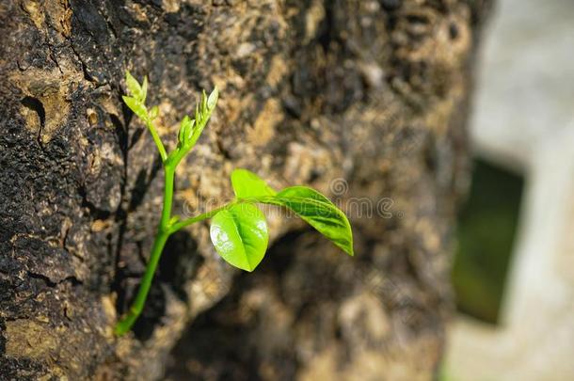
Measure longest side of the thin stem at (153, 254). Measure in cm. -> roughly 6 cm
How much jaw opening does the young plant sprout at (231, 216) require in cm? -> roughly 8 cm
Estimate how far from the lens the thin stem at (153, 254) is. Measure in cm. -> roughly 30 cm
